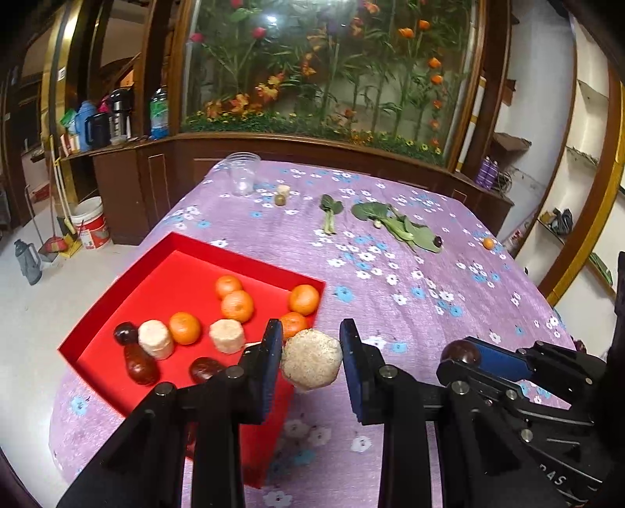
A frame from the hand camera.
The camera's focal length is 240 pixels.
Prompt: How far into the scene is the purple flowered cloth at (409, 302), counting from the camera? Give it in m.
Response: 0.329 meters.

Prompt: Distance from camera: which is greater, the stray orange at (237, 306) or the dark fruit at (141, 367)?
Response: The stray orange.

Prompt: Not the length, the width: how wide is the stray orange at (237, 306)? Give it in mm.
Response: 35 millimeters.

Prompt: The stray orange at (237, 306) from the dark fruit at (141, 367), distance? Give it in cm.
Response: 12.0 centimeters.

